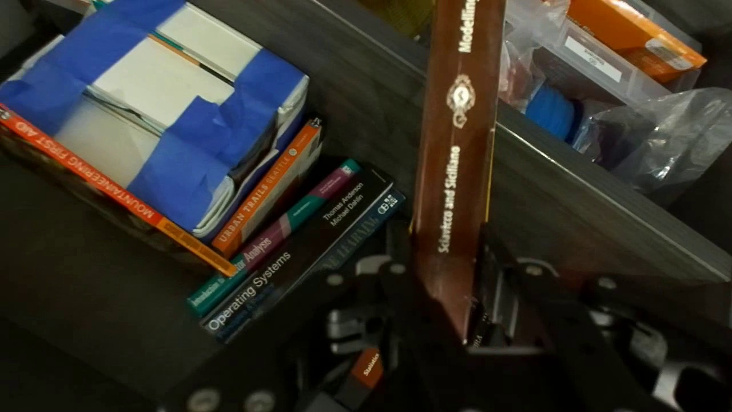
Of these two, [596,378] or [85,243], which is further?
[85,243]

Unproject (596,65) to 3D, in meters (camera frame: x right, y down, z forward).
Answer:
(0.271, -0.166, 0.496)

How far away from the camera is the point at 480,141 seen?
0.507 ft

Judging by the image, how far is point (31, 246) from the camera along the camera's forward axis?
51.6cm

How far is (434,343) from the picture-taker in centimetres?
8.8

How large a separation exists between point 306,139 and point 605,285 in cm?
35.4

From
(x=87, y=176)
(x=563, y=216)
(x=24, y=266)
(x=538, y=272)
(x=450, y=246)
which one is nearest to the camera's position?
(x=538, y=272)

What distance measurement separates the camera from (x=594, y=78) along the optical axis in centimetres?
49.1

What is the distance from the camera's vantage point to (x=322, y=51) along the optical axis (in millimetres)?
370

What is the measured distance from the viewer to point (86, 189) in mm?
345

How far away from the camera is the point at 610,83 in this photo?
0.492m

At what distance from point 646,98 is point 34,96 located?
2.030ft

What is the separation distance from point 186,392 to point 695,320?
11.9 centimetres

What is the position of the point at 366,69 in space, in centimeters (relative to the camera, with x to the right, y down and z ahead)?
(0.0, -11.8, 36.3)

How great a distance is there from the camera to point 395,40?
33.7 cm

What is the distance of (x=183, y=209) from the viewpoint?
34.4 centimetres

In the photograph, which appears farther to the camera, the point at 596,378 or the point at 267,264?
the point at 267,264

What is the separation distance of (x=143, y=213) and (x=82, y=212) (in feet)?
0.939

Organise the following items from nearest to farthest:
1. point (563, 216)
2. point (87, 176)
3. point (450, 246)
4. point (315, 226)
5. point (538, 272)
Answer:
point (538, 272), point (450, 246), point (87, 176), point (563, 216), point (315, 226)

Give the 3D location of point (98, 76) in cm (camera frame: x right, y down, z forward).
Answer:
(-22.8, -11.0, 35.7)

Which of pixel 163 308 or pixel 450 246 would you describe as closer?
pixel 450 246

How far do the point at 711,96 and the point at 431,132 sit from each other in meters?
0.442

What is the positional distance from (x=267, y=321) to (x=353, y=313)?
25 mm
